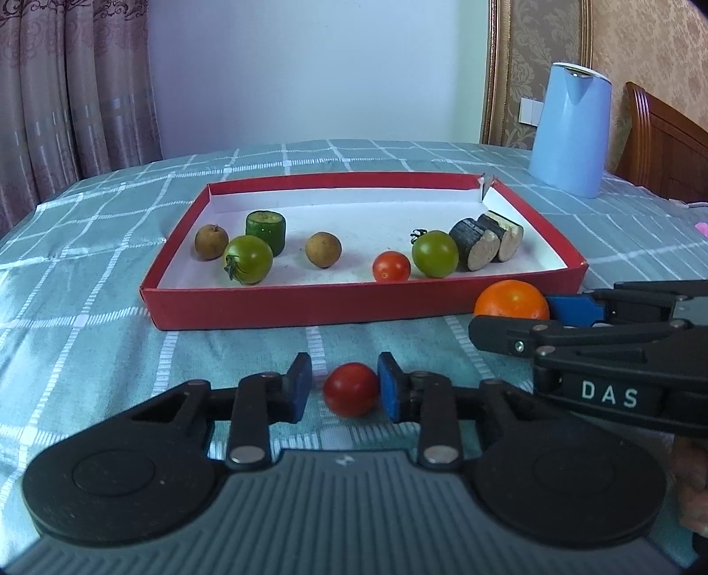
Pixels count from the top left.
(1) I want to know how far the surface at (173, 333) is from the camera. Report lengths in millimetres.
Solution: 185 mm.
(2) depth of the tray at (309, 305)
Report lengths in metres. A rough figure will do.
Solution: 0.19 m.
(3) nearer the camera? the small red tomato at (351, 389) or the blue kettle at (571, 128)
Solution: The small red tomato.
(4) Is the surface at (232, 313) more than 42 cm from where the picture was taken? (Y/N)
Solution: N.
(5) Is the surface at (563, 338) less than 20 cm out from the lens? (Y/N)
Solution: Y.
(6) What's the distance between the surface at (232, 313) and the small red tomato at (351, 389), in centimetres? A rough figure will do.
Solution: 9 cm.
